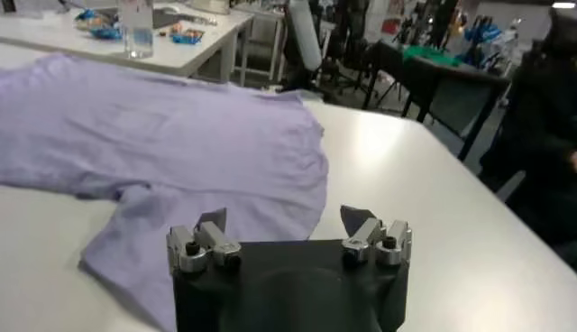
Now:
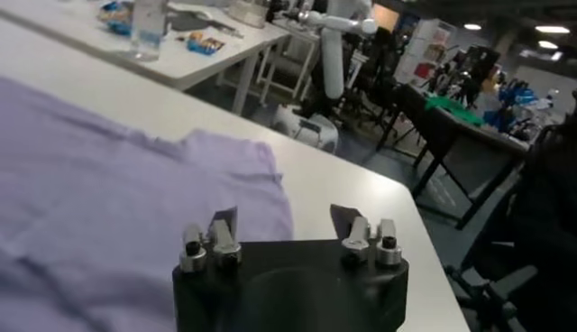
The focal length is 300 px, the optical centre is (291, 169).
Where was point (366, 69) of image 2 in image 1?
[335, 35]
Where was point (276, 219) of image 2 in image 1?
[325, 162]
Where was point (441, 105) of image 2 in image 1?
[417, 53]
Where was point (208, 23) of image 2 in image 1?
[179, 17]
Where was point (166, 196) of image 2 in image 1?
[226, 159]
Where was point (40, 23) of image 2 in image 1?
[31, 41]
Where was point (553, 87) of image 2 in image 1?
[515, 18]
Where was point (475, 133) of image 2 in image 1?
[457, 73]
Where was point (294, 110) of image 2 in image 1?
[276, 90]
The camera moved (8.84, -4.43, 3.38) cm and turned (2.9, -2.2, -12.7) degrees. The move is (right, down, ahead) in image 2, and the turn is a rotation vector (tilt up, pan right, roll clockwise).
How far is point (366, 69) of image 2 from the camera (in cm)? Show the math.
Match in image 1: (335, 35)
Lens distortion: small
Corrected for the turn = (335, 35) rotated by (-2.9, 2.2, 12.7) degrees = (372, 66)
Disparity in x = 372 - 366 = 6 px, too small to triangulate
Depth by eye ≈ 367.0 cm
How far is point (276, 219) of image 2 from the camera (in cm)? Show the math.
Match in image 1: (325, 162)
Lens distortion: small
Corrected for the turn = (325, 162) rotated by (-2.9, 2.2, 12.7) degrees = (336, 186)
Disparity in x = 336 - 276 = 60 px
Pixels from centre = 336 - 291 = 45 px
Depth = (focal length · move right - pixels from centre · move ahead) / disparity = (300 · 8.84 - 45 · 3.38) / 60 = (2652 - 152.1) / 60 = 2499.9 / 60 = 41.7 cm
